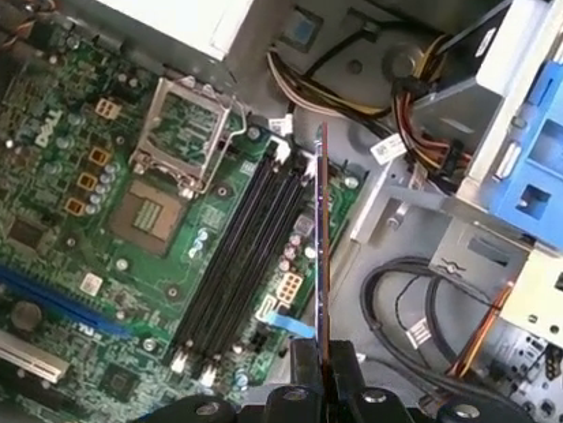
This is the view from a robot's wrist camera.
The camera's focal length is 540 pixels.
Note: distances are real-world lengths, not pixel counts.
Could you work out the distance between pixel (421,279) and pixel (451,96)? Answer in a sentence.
As the crow flies, pixel (421,279) to pixel (451,96) is 6.5 inches.
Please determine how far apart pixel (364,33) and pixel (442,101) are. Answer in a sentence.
The direct distance between pixel (364,33) and pixel (442,101) works out to 4.5 inches.
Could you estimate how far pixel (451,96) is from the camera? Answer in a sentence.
The z-distance from the camera to pixel (451,96) is 9.6 inches.
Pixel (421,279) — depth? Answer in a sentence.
Pixel (421,279) appears at a camera distance of 14.7 inches.
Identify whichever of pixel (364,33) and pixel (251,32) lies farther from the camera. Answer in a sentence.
In terms of distance to the camera, between pixel (364,33) and pixel (251,32) the larger belongs to pixel (364,33).
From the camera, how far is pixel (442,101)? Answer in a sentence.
The distance from the camera to pixel (442,101) comes out to 10.4 inches.
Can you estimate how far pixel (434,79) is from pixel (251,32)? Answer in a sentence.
Measured point to point, pixel (251,32) and pixel (434,79) are 4.3 inches apart.
